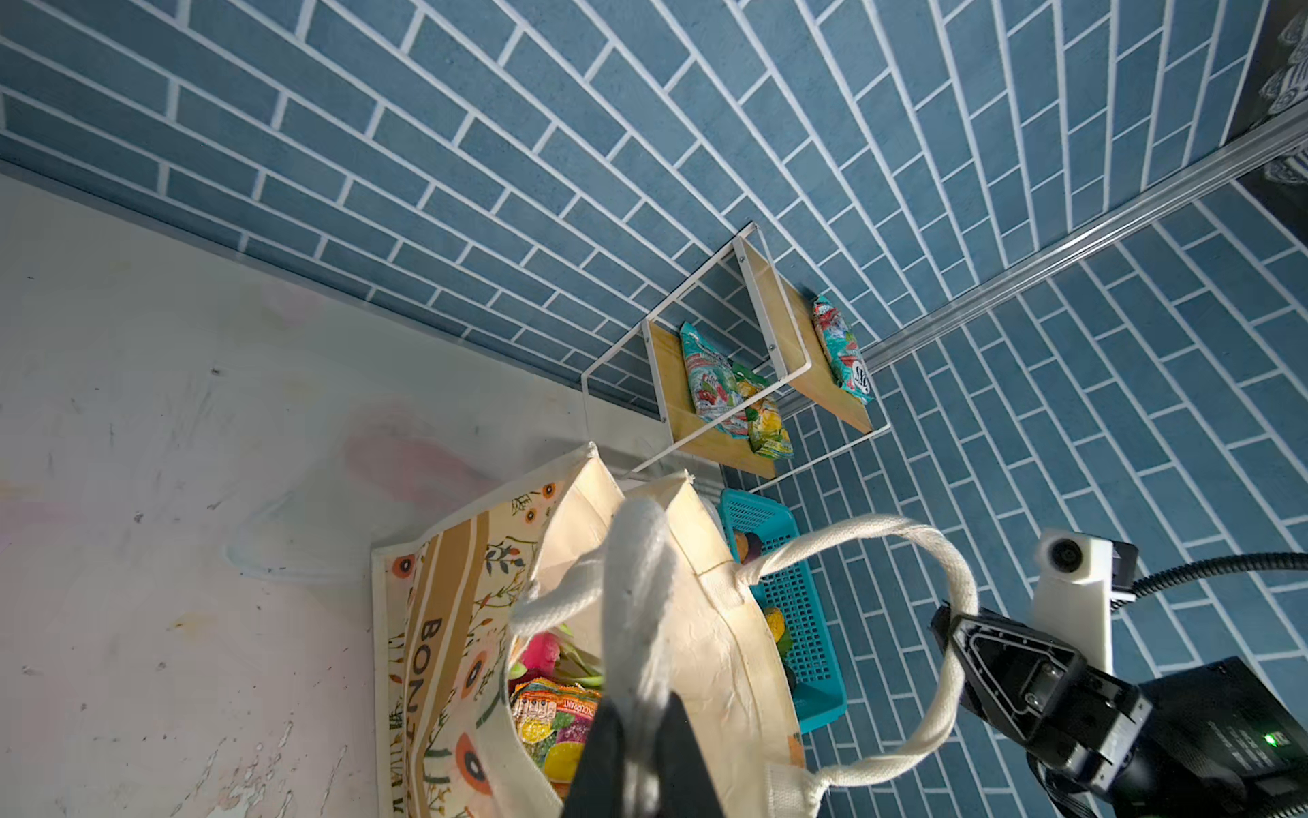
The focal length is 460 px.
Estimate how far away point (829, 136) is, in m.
0.513
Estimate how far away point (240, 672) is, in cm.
35.7
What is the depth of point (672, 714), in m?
0.085
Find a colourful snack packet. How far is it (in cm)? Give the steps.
Location: (838, 339)
Edge pixels: (819, 297), (862, 402)
Apparent span = sqrt((862 - 819)^2 + (402 - 297)^2) = 113 px
Physical span: about 16.1 cm
Depth = focal length * physical span / apparent span = 460 * 16.1 / 113 = 65.5 cm
